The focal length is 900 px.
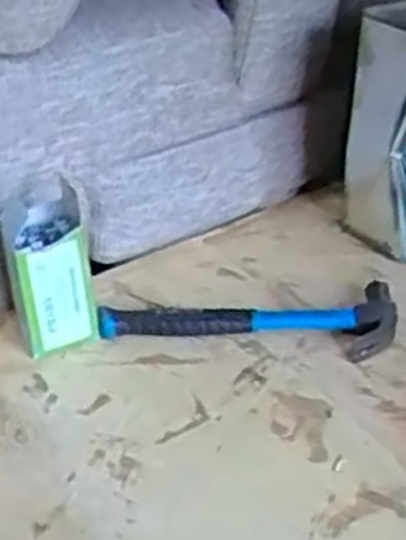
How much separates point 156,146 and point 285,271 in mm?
173

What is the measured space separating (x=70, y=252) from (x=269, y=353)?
0.190 meters

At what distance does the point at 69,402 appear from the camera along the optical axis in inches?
28.91

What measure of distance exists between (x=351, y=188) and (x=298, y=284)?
13.2cm

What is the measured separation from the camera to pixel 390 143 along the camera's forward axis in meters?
0.855

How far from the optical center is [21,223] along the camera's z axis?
0.740 meters

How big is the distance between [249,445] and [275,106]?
398mm

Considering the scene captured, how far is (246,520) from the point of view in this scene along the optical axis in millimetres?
621

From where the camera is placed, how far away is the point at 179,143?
88.2cm

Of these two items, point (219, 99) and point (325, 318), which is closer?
point (325, 318)

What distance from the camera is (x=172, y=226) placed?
91.3 centimetres

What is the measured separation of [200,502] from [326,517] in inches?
3.57

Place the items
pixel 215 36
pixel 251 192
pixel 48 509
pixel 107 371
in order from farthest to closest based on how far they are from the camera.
pixel 251 192 > pixel 215 36 > pixel 107 371 > pixel 48 509

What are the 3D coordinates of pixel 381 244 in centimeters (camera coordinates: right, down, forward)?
(18.0, -2.5, 91.1)

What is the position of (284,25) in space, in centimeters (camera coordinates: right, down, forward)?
(8.1, -24.2, 91.8)

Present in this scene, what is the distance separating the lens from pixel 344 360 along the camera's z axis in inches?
30.11

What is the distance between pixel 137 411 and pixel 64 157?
0.236 m

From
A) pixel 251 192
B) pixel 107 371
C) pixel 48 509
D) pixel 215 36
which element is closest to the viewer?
pixel 48 509

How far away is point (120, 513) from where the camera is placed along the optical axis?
2.081 ft

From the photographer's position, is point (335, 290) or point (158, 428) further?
point (335, 290)

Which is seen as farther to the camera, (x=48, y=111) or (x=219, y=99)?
(x=219, y=99)

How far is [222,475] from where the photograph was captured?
668mm

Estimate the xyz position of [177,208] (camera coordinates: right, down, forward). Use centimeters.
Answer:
(-2.6, -6.0, 90.9)
